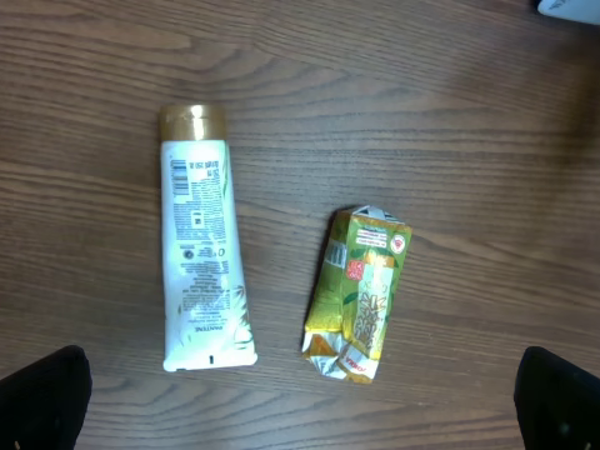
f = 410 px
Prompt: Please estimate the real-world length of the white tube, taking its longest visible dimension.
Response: 0.207 meters.

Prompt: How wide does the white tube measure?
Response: 0.056 meters.

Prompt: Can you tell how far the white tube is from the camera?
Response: 0.325 meters.

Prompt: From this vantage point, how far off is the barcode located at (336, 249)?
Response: 0.325 meters.

